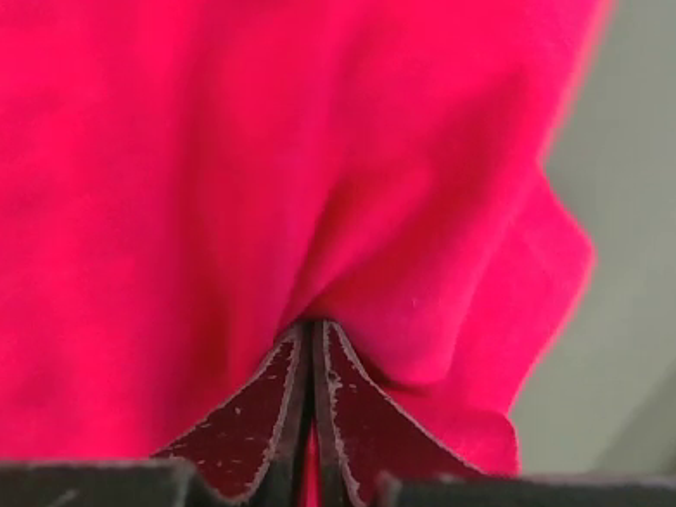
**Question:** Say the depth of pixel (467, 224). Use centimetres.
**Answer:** 14.7 cm.

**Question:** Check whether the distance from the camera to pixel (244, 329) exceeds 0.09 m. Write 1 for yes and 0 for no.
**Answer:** 1

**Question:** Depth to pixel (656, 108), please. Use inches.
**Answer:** 7.4 in.

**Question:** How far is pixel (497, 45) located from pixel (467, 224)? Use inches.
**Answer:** 1.5 in.

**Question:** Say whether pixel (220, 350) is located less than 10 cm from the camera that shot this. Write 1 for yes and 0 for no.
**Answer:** 0

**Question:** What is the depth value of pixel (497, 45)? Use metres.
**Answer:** 0.145 m.

